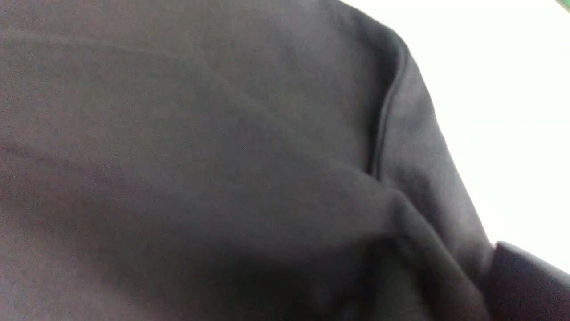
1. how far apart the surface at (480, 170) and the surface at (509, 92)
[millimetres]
32 mm
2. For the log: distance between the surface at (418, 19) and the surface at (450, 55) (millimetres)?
18 mm
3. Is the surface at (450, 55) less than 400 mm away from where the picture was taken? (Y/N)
Y
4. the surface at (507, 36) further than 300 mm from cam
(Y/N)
N
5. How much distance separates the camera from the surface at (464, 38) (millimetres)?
151 mm
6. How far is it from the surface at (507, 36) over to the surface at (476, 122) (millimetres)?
37 mm
